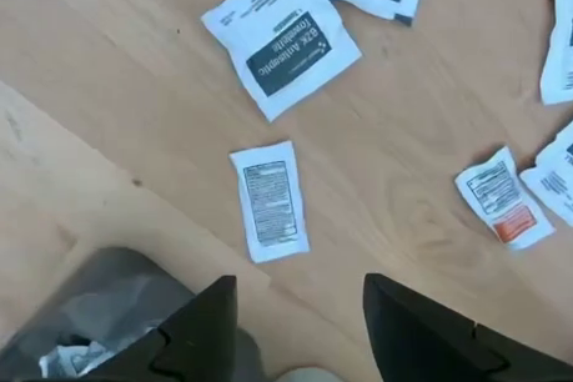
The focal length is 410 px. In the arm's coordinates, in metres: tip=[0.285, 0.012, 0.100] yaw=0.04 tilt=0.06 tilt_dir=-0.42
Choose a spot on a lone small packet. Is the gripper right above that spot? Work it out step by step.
Lone small packet: pixel (269, 201)
Going straight down, the gripper lands at: (269, 179)
Offset right in the image ≈ 0.000 m
Offset up in the image ≈ -0.012 m
Image right, in the arm's axes = (cos(yaw), sin(yaw)) = (cos(0.04), sin(0.04)) = (0.999, 0.040)
Image up, in the arm's axes = (-sin(yaw), cos(yaw)) = (-0.040, 0.999)
Move = offset right × image right + offset up × image up = 0.000 × (0.999, 0.040) + (-0.012) × (-0.040, 0.999) = (0.000, -0.012) m
New position = tip + move = (0.285, 0.012) + (0.000, -0.012) = (0.285, 0.000) m
Distance to move = √(0.000² + (-0.012)²) = 0.012 m
Lined up (within 0.02 m)? 0.012 < 0.02, so yes
